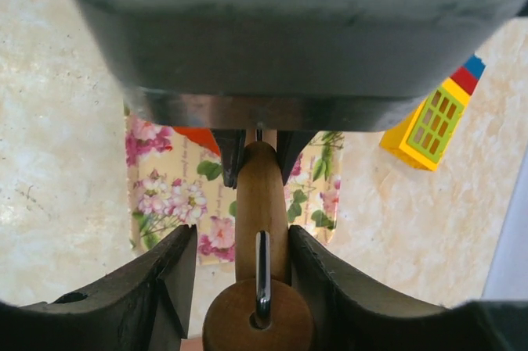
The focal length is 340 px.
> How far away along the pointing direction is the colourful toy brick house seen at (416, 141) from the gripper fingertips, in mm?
193
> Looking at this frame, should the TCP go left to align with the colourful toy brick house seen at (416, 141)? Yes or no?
no
